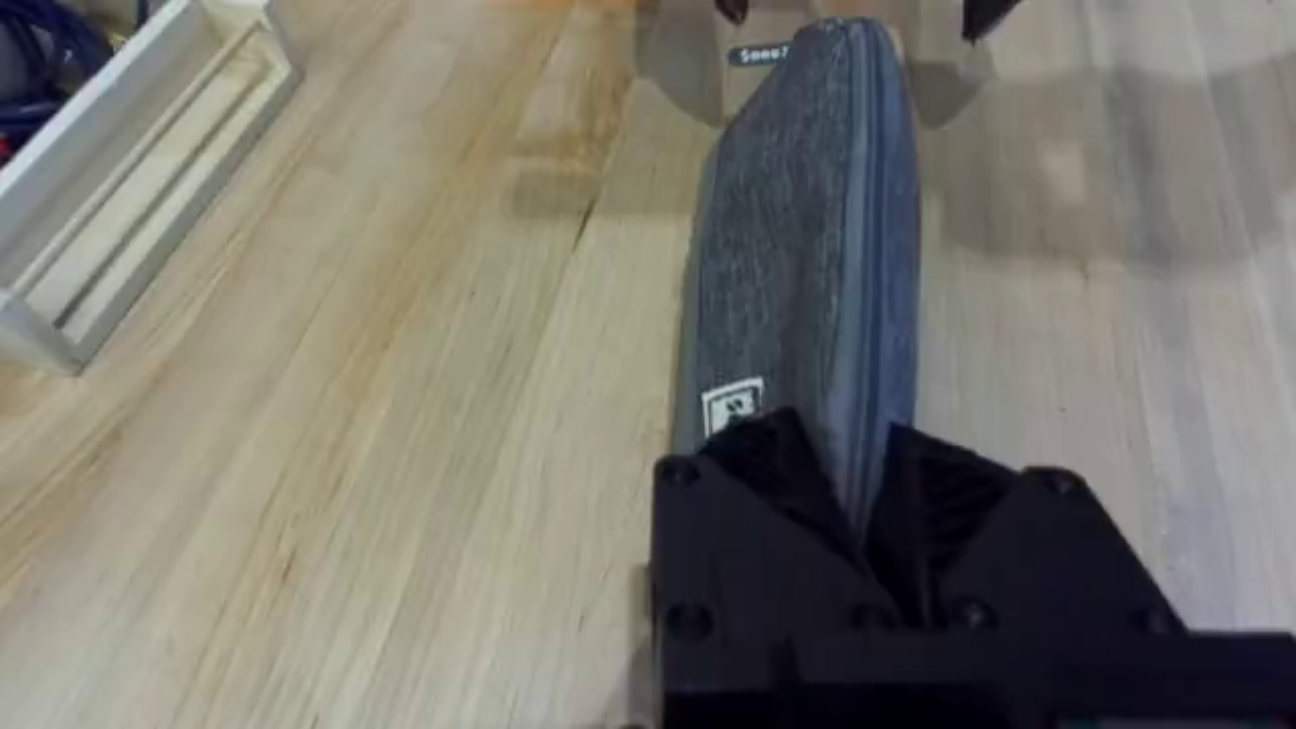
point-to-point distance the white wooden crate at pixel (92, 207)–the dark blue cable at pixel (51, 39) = 9.5 cm
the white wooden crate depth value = 29.3 cm
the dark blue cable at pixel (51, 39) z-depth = 32.4 cm
